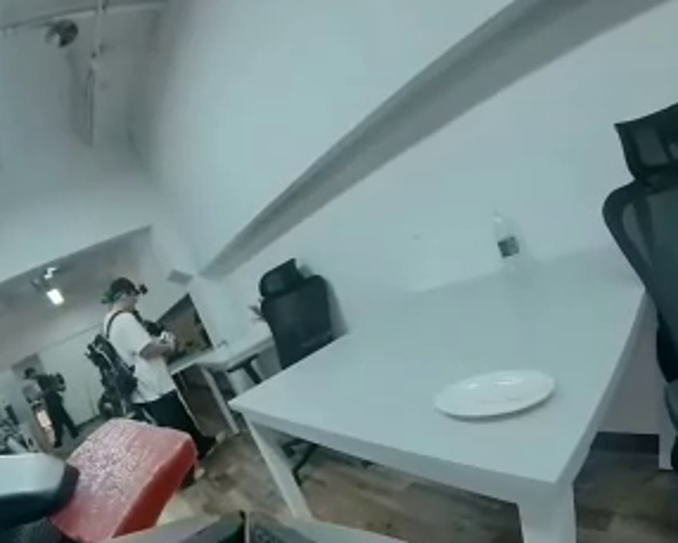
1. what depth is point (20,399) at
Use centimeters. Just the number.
298
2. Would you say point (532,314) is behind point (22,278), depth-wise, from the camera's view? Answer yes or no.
no
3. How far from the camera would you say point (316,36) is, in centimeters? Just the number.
136
